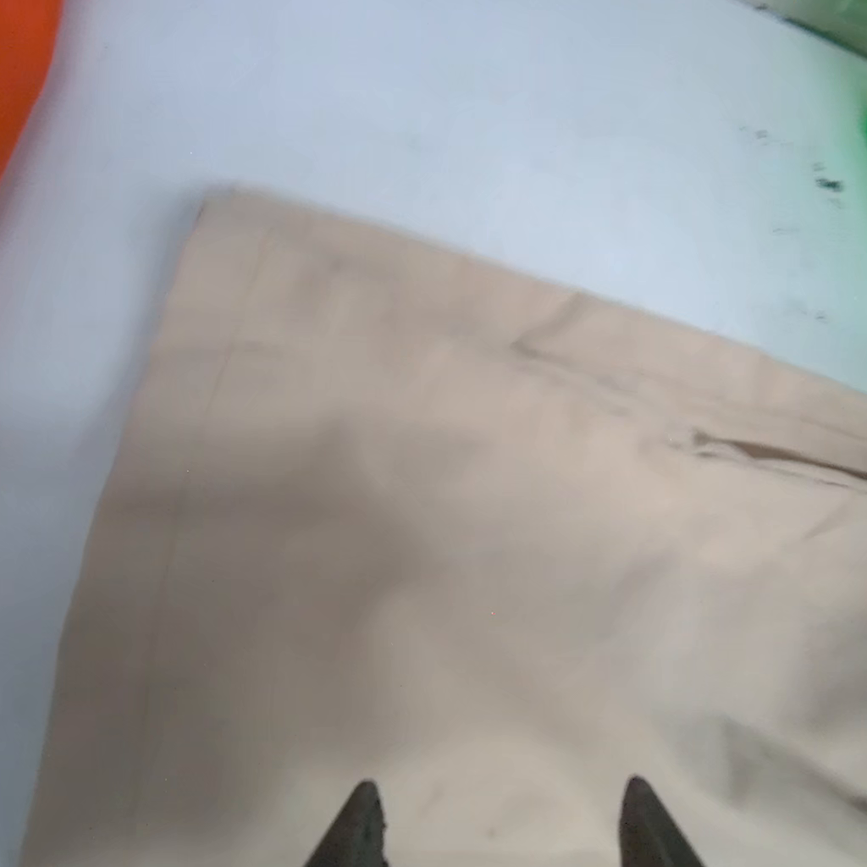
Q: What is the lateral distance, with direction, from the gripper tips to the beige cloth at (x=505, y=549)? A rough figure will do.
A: right by 4 millimetres
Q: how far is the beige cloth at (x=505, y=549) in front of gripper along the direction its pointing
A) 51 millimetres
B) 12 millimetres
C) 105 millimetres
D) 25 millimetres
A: C
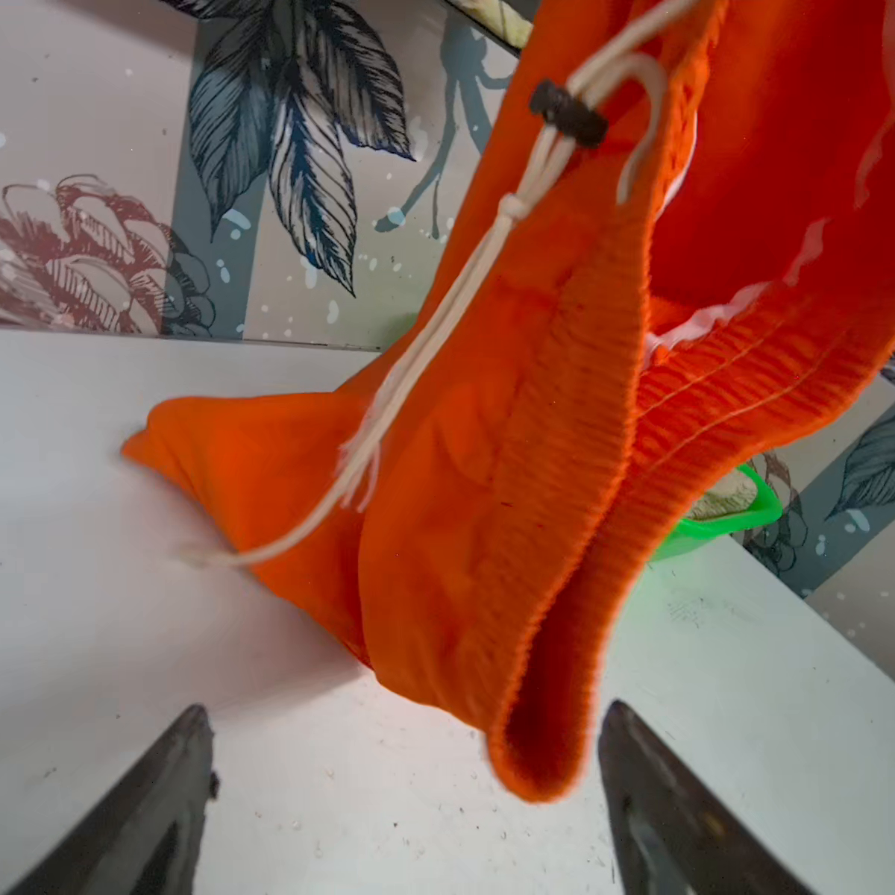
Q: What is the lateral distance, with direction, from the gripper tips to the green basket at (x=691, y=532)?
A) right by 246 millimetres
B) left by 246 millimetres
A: A
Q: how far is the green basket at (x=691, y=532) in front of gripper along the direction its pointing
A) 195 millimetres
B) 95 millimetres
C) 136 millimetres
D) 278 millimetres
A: D
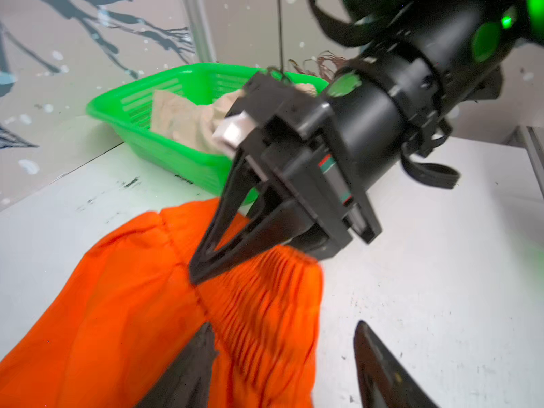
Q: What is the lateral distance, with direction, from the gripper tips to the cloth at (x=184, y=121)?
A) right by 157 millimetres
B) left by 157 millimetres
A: B
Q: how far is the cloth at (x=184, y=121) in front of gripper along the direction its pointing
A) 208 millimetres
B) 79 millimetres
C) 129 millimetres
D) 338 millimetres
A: D
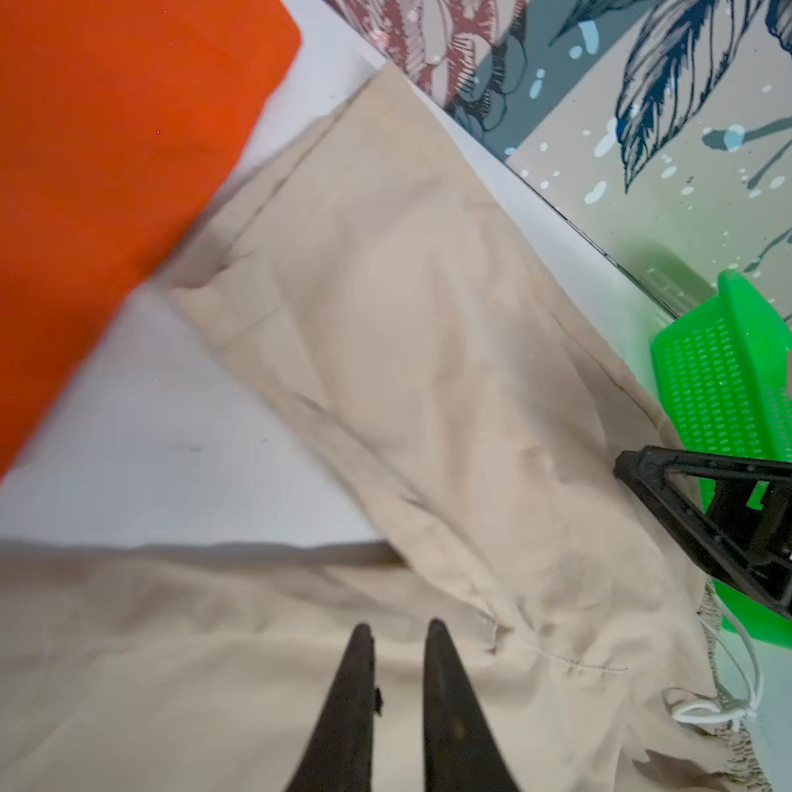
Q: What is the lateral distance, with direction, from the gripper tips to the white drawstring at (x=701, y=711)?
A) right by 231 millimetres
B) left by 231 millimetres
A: A
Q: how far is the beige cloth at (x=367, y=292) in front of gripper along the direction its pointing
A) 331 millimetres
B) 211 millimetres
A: B
